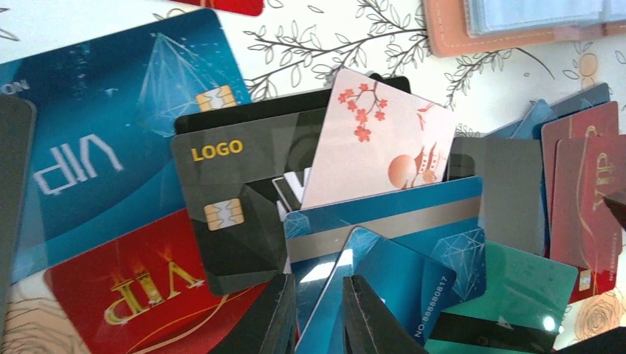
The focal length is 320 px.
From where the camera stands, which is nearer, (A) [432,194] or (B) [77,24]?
(B) [77,24]

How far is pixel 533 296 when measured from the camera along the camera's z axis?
0.15m

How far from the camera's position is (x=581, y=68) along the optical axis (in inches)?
6.09

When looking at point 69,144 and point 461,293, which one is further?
point 461,293

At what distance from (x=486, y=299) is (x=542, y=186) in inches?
2.34

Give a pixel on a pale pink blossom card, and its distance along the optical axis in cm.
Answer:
[376, 144], 11.6 cm

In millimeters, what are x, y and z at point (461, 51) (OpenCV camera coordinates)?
(59, -51, 128)

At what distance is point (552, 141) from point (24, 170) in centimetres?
20.1

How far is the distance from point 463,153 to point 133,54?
0.402 feet

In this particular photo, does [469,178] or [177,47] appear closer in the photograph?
[177,47]

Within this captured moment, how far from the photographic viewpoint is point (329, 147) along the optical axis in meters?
0.11

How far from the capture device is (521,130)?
14.4 centimetres

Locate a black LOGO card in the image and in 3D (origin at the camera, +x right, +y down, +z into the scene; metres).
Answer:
(237, 200), at (-0.025, 0.008, 0.103)

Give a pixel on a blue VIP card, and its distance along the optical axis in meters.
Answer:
[413, 288], 0.127 meters

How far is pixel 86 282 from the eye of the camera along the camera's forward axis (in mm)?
93

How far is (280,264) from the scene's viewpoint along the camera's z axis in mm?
110

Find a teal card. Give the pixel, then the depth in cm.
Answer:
(531, 288), 15.2 cm

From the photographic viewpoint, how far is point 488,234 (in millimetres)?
138

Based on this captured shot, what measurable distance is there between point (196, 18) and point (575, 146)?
0.18m

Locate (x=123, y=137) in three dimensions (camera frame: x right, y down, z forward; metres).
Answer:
(-0.056, -0.011, 0.092)

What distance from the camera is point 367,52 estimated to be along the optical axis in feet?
0.38
